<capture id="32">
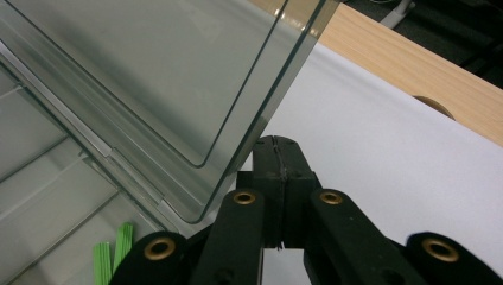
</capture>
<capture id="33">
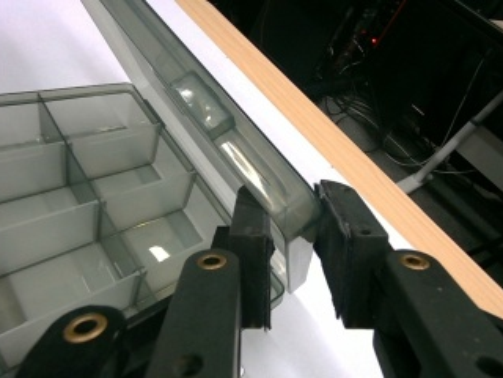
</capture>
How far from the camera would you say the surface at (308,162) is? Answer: About 350 mm.
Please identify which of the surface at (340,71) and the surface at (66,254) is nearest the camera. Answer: The surface at (66,254), it seems.
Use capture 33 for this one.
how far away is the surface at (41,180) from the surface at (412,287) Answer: 228 mm
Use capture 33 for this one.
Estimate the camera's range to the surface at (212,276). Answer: It's about 65 mm away.
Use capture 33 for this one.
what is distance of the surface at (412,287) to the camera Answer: Approximately 61 mm.
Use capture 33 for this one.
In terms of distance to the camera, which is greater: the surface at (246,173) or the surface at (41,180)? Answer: the surface at (41,180)
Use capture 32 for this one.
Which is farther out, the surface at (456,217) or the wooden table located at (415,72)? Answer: The wooden table located at (415,72) sits farther back.
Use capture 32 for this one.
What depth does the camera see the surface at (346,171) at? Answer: It's roughly 153 mm from the lens.
